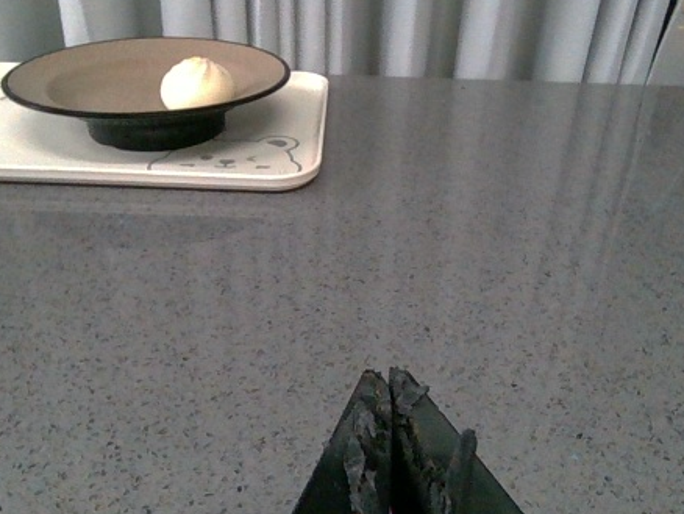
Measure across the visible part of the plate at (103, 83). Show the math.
Physical size ≈ 18.9 cm
Edges: (7, 94), (267, 94)
Size in pixels = 267 − 7 = 260 px
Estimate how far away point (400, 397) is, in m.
0.089
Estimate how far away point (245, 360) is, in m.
0.281
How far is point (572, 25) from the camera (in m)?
0.689
